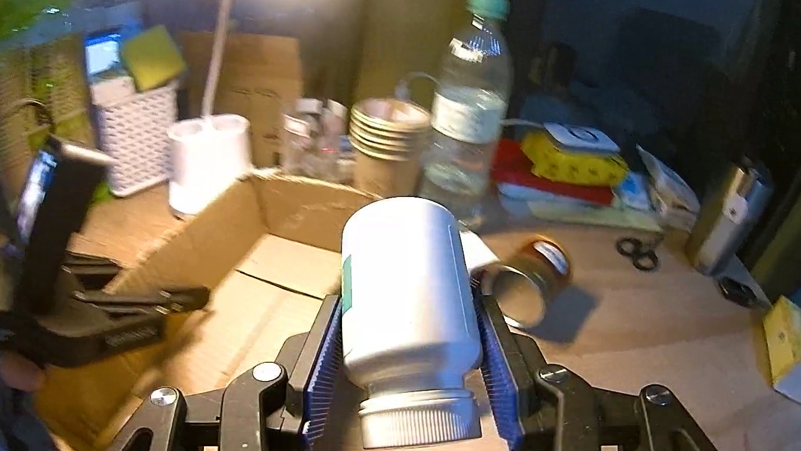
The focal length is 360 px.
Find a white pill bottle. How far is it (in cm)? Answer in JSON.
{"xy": [409, 283], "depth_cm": 9.6}
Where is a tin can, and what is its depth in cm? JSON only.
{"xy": [532, 277], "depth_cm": 25.4}
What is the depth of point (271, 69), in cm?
34.6
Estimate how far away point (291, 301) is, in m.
0.27
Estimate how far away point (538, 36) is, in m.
0.52
